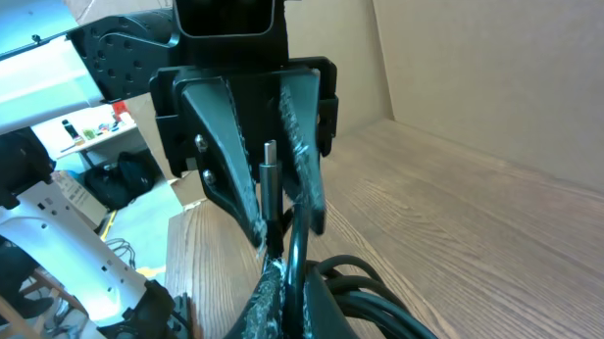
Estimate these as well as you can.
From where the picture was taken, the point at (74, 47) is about 9.1 inches away.
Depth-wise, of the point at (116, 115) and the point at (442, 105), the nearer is the point at (442, 105).
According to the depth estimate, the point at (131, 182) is 137.4 inches from the camera.
